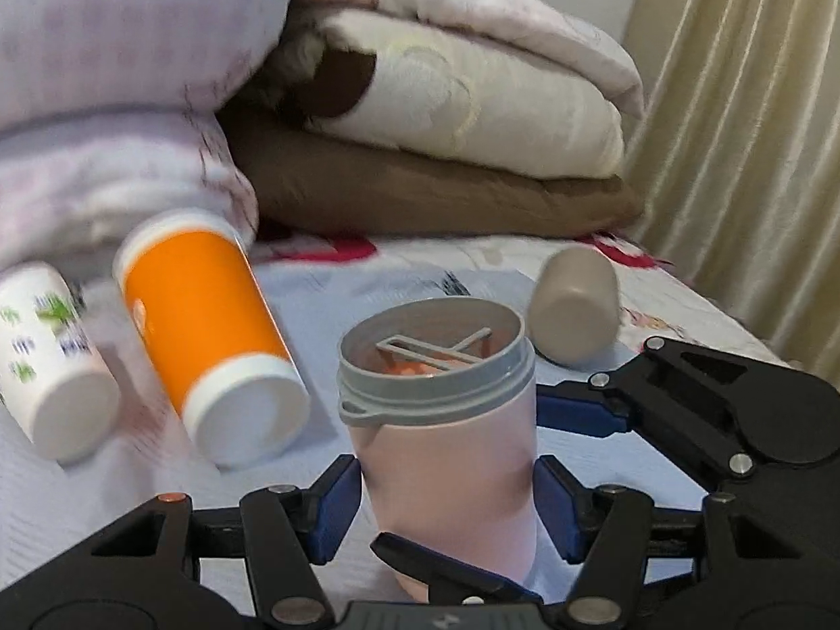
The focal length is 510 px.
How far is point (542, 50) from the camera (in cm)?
57.7
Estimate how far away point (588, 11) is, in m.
1.067
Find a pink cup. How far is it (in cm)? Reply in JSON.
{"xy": [449, 464], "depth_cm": 13.5}
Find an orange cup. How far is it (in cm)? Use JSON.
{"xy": [211, 343], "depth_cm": 20.9}
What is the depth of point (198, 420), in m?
0.195
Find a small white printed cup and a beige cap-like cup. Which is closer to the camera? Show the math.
Small white printed cup: pixel (44, 365), depth ≈ 16.7 cm
Beige cap-like cup: pixel (576, 314), depth ≈ 37.0 cm
Depths: 16.7 < 37.0
Closer to the camera: small white printed cup
